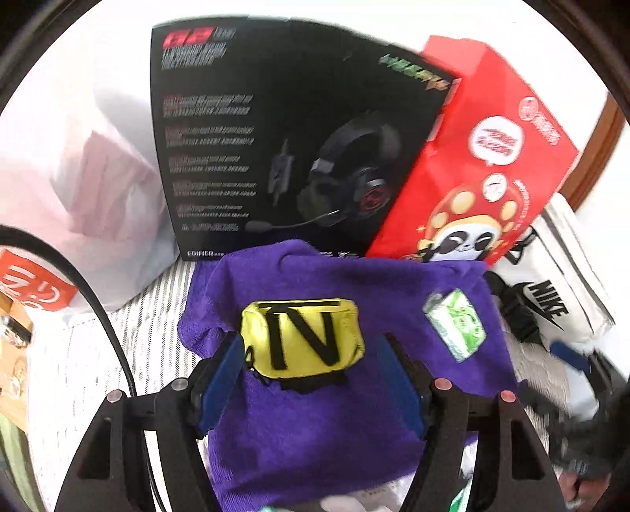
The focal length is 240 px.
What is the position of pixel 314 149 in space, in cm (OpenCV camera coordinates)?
(0.3, -9.0, 15.9)

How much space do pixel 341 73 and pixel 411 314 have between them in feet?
0.800

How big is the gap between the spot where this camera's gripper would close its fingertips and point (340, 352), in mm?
79

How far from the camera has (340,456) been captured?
160 millimetres

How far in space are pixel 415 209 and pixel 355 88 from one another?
131mm

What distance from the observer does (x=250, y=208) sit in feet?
0.647

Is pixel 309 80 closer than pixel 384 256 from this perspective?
Yes

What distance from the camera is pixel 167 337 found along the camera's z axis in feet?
0.640

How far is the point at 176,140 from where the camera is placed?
5.16 inches

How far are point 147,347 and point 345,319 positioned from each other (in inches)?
7.57

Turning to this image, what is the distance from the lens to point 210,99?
113 millimetres

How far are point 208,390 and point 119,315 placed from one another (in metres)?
0.204

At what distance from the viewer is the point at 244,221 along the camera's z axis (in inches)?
8.21

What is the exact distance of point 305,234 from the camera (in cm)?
23.3

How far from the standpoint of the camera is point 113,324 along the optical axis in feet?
0.603

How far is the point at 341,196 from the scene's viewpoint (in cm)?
19.9

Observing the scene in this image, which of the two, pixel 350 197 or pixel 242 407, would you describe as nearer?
pixel 242 407

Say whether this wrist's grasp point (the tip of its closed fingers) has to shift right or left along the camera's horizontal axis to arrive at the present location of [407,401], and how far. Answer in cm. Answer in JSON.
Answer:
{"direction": "right", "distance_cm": 3.5}

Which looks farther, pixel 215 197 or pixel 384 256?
pixel 384 256

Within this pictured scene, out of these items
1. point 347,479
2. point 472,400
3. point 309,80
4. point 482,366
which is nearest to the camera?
point 472,400

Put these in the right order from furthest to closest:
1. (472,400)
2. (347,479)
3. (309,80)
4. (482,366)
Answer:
(482,366) > (347,479) > (309,80) > (472,400)

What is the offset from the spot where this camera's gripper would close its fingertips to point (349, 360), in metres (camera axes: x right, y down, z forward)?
(0.032, 0.040, 0.063)

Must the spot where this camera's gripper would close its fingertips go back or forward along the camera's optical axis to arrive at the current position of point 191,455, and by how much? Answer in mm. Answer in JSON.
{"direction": "back", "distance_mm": 86}

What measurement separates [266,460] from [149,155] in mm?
271

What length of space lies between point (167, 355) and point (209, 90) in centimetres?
21.6

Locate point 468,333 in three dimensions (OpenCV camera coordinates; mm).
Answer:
(180, 69, 228)

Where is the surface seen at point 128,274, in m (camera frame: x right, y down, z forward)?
(-0.170, 0.001, 0.179)
